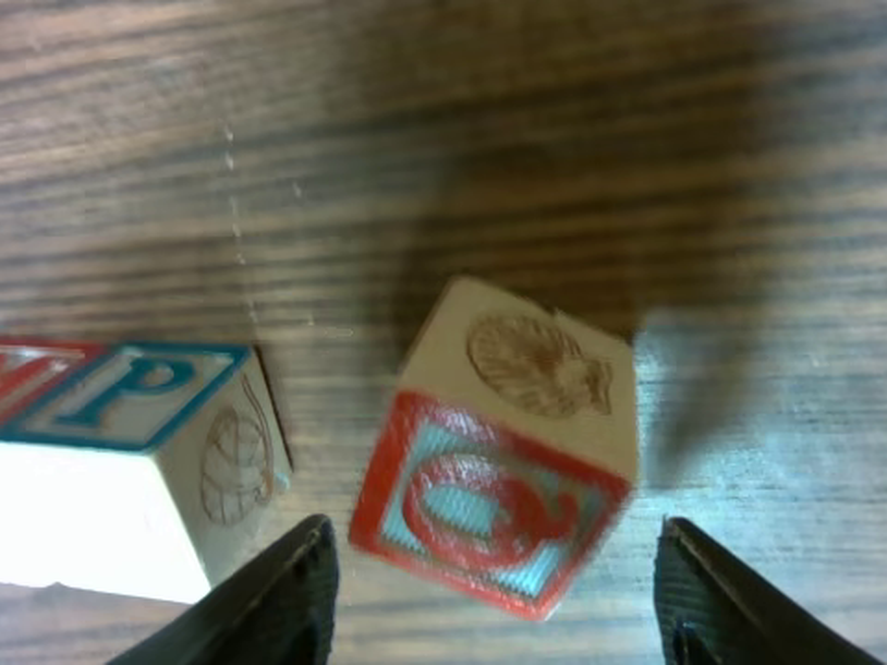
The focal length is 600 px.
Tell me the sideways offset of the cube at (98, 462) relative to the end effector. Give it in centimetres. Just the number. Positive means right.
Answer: -5.5
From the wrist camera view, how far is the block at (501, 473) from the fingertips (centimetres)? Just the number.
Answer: 2.8
